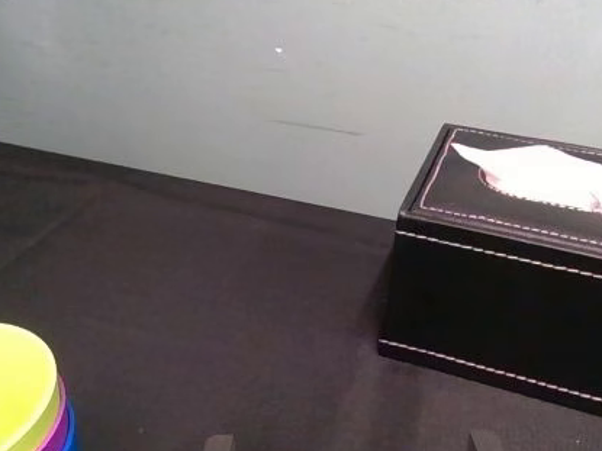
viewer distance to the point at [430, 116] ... 67.1 cm.
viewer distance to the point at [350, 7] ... 64.6 cm.
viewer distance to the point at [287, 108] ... 73.2 cm.
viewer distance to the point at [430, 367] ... 31.7 cm.
